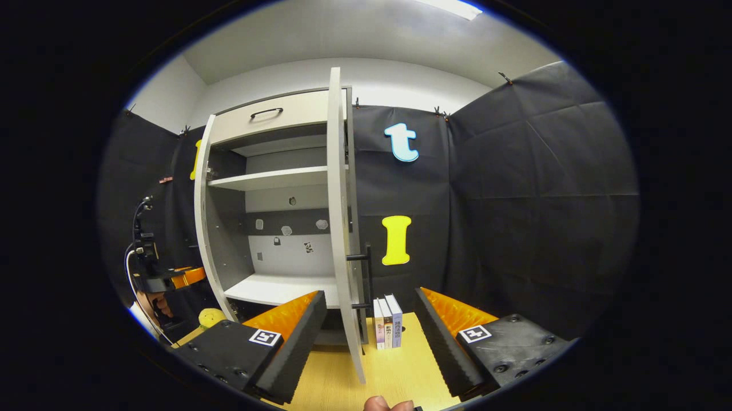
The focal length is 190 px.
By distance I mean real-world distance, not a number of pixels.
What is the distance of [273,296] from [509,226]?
2.953ft

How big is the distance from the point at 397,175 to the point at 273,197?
0.610 m

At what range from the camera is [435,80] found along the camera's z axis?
1035 millimetres

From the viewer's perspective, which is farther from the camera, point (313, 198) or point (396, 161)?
point (396, 161)

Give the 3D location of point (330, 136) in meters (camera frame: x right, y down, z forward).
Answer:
(-0.045, -0.102, 0.204)

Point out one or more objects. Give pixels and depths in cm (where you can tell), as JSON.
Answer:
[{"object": "table", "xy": [395, 376]}, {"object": "shoe cabinet", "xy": [275, 114], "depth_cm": 40.6}]

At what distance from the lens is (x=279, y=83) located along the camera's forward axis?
894 mm

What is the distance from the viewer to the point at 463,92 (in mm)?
1072

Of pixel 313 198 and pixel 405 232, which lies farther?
pixel 405 232

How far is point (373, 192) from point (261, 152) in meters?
0.564

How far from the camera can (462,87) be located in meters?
1.083

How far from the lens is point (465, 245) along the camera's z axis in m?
0.845

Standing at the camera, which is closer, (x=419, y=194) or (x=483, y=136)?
(x=483, y=136)

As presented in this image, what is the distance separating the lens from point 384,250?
2.995ft

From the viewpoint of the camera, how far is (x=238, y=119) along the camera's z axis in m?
0.383

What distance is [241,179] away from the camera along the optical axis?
1.340ft

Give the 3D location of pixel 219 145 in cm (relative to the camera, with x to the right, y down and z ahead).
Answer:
(-45.9, -22.9, 39.5)

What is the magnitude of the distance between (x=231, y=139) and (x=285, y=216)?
1.323 feet
